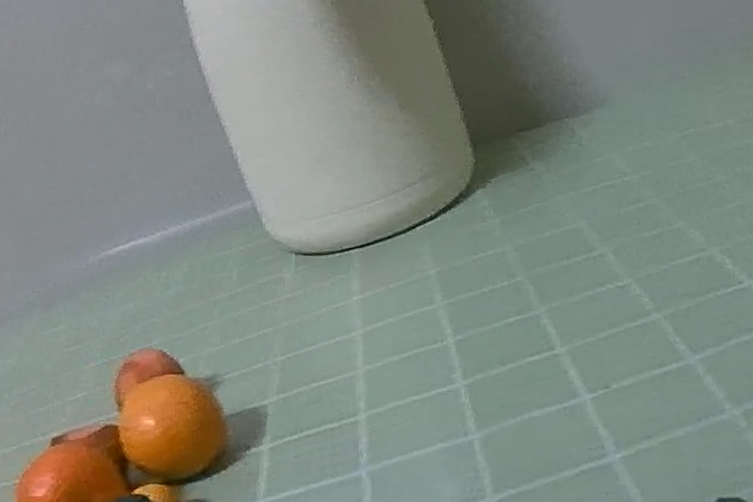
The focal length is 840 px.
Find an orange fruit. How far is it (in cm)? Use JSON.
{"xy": [171, 423], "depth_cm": 27.8}
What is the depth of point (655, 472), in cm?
21.9
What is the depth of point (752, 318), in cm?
26.7
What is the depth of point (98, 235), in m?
0.564
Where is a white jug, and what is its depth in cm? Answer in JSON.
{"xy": [314, 38], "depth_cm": 39.2}
